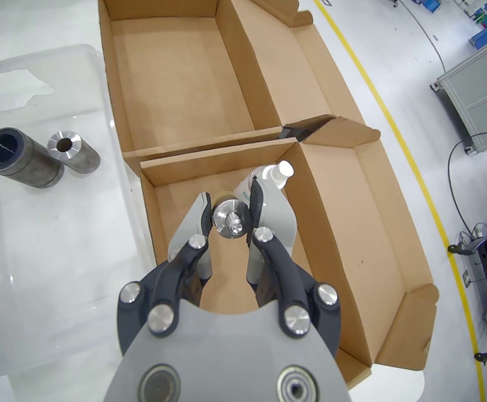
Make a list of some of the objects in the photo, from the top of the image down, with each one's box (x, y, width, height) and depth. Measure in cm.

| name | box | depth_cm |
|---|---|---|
| open cardboard box | [99, 0, 264, 172] | 31.7 |
| open cardboard box | [141, 118, 297, 270] | 27.6 |
| metal cylinder | [48, 131, 52, 43] | 21.5 |
| white plastic bottle | [234, 161, 60, 45] | 16.0 |

